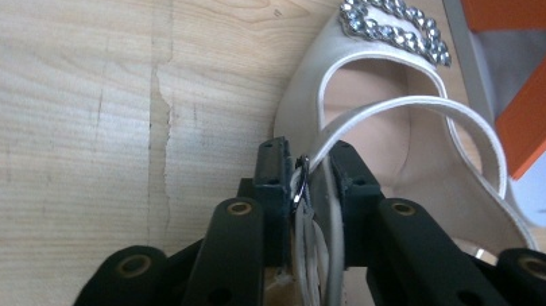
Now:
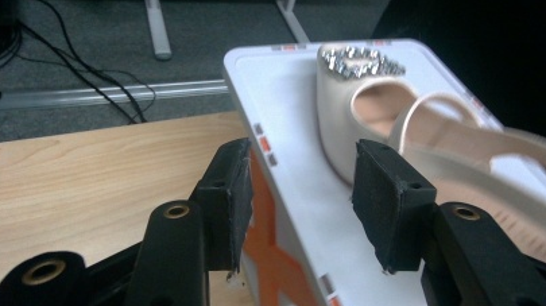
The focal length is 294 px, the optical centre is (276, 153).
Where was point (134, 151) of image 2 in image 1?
out of view
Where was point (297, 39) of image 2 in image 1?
out of view
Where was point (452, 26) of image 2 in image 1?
out of view
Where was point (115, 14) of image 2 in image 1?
out of view
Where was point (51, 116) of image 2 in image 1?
out of view
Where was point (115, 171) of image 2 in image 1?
out of view
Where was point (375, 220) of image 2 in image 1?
on the gripper
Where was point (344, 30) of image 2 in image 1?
out of view
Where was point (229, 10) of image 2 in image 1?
out of view
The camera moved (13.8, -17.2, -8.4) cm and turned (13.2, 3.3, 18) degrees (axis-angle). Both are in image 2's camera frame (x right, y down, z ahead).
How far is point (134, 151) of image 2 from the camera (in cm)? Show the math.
Same point in image 1: out of view, so can't triangulate
Depth: about 36.2 cm
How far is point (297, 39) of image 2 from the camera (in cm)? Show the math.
Same point in image 1: out of view, so can't triangulate
Depth: about 158.8 cm
